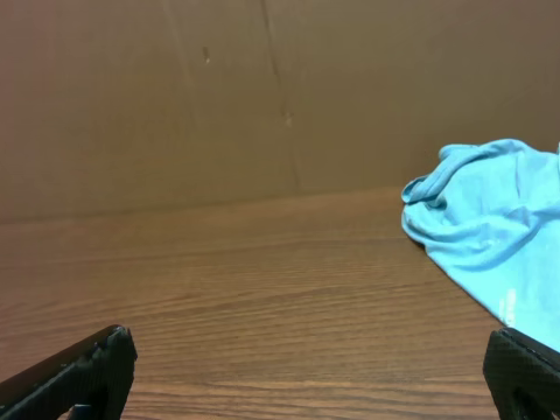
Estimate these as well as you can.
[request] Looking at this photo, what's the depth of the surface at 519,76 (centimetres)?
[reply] The surface at 519,76 sits about 50.2 cm away.
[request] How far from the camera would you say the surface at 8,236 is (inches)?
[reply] 28.8 in or so.
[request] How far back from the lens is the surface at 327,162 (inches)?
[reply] Depth: 24.1 in.
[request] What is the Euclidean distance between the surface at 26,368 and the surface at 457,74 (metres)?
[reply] Around 0.624 m.
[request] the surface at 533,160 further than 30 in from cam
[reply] no
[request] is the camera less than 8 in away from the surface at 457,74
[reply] no
